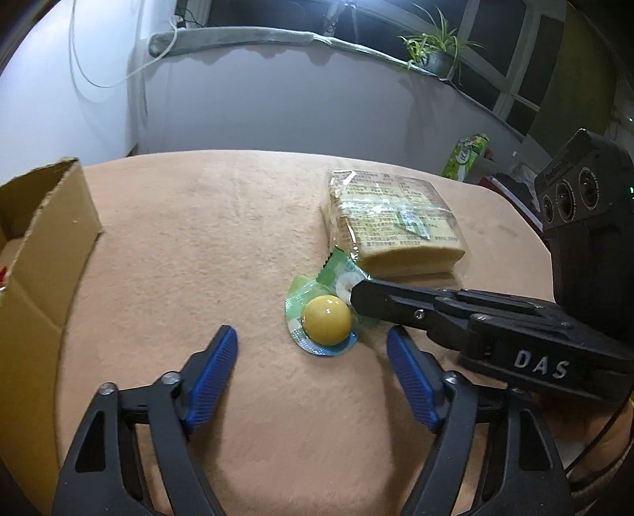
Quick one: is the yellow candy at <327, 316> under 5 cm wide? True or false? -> True.
